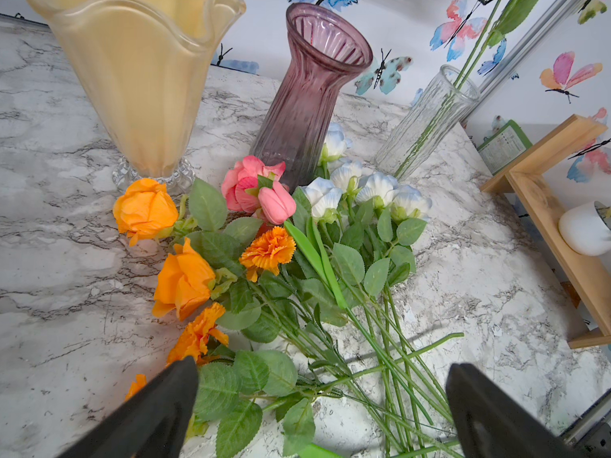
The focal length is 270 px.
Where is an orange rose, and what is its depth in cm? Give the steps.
Pixel: (144, 209)
Edge pixels: (135, 181), (154, 238)
Size in pixels = √((154 − 135)² + (238 − 181)²) = 60 px
Actual size ≈ 6.1 cm
Distance from the camera = focal length × actual size / size in pixels = 270 × 6.1 / 60 = 27.4 cm
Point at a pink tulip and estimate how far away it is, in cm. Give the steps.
Pixel: (278, 204)
Edge pixels: (264, 187), (287, 218)
Size in pixels = √((287 − 264)² + (218 − 187)²) = 39 px
Actual size ≈ 4.1 cm
Distance from the camera = focal length × actual size / size in pixels = 270 × 4.1 / 39 = 28.4 cm
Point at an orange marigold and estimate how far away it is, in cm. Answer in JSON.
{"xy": [270, 251], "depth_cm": 28.5}
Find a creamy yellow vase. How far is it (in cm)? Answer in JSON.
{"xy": [138, 29], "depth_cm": 16.9}
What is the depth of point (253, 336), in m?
0.296
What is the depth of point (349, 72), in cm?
27.2
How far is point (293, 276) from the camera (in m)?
0.309
